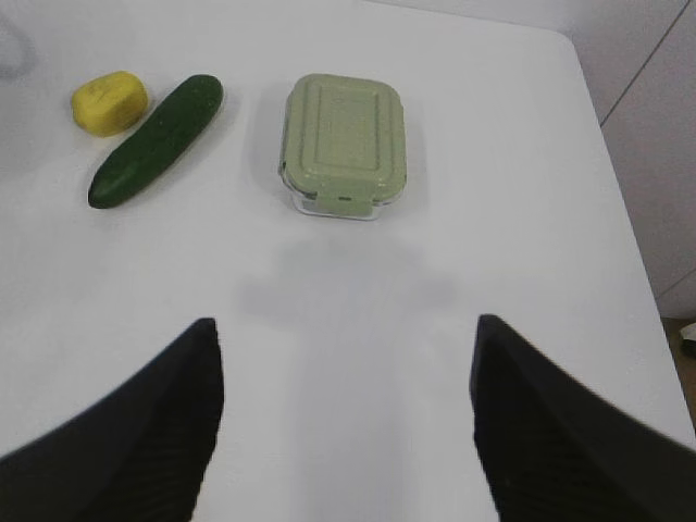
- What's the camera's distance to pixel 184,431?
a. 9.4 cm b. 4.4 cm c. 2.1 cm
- a
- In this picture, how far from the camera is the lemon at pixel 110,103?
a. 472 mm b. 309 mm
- a
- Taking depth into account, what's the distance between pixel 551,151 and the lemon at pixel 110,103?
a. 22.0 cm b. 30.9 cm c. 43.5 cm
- c
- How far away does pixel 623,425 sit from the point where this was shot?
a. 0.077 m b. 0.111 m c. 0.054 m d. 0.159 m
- a
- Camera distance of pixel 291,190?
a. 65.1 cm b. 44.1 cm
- b
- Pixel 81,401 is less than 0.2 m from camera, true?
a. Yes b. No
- b
